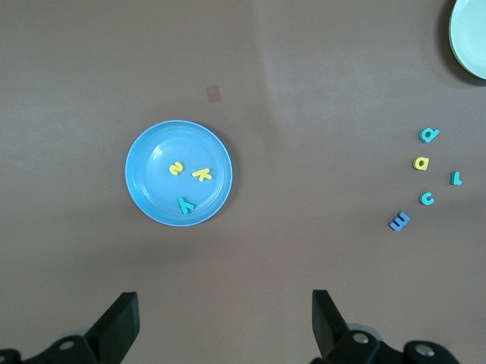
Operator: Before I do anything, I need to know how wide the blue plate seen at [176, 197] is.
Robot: The blue plate seen at [176, 197] is approximately 19.6cm in width.
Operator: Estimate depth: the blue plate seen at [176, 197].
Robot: The depth of the blue plate seen at [176, 197] is 56.8cm.
